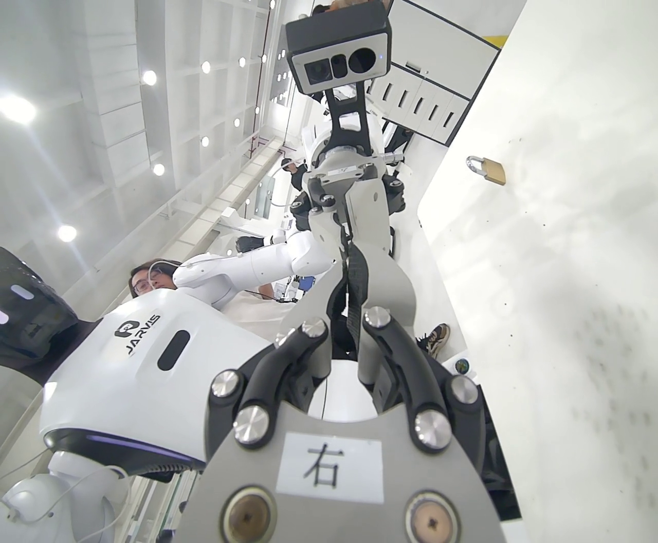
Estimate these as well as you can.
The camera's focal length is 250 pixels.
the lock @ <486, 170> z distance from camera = 372 mm.
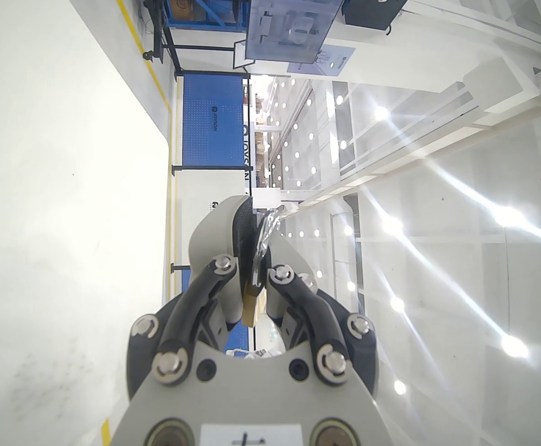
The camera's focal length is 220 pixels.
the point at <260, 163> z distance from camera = 11084 mm.
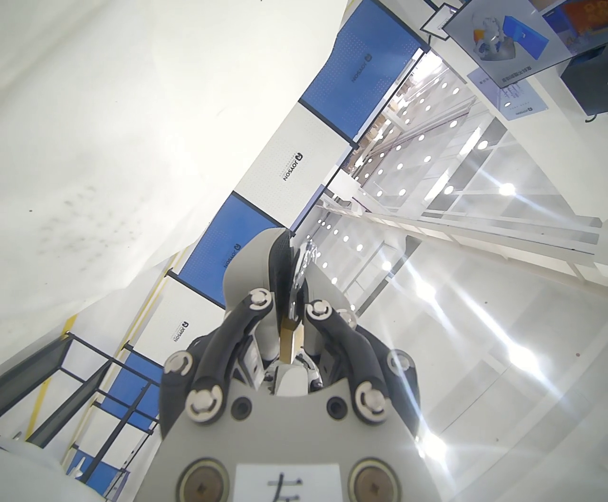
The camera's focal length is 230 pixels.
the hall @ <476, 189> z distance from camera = 6941 mm.
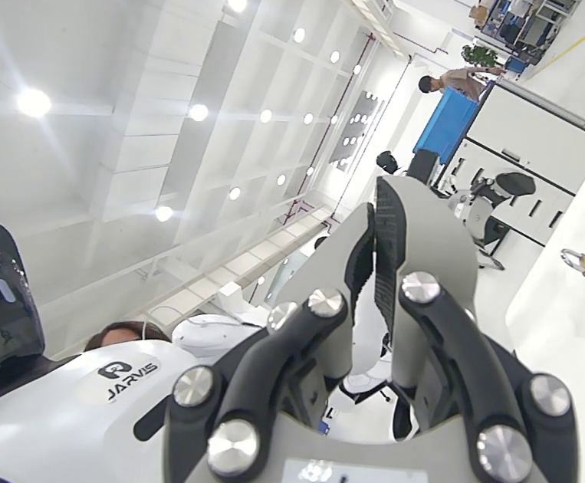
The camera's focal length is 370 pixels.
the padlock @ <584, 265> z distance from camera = 427 mm.
